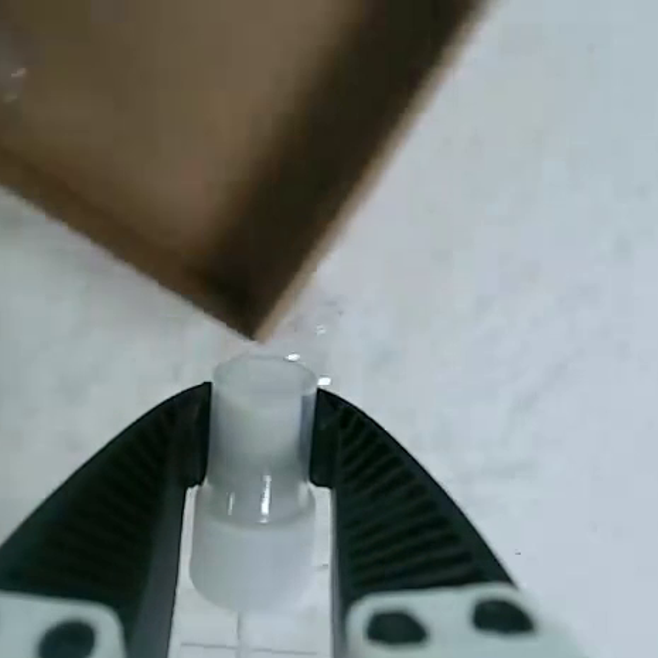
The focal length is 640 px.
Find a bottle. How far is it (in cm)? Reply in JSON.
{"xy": [258, 495], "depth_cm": 13.3}
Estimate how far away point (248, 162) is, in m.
0.239
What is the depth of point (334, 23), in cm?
22.9
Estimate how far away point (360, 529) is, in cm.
9.8
